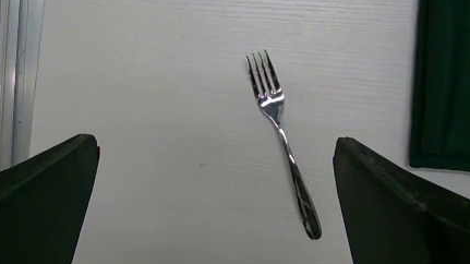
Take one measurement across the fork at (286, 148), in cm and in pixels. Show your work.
Actual size ≈ 16.6 cm
Edge pixels: (254, 52), (317, 239)
Size in the image = √((317 - 254)² + (239 - 52)²) = 197 px
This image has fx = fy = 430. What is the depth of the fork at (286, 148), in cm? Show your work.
Depth = focal length · actual size / size in the image = 430 · 16.6 / 197 = 36.2 cm
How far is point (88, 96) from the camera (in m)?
0.374
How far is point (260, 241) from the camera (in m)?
0.364
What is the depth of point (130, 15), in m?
0.373
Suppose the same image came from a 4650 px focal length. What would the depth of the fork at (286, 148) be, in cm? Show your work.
Depth = focal length · actual size / size in the image = 4650 · 16.6 / 197 = 391.8 cm
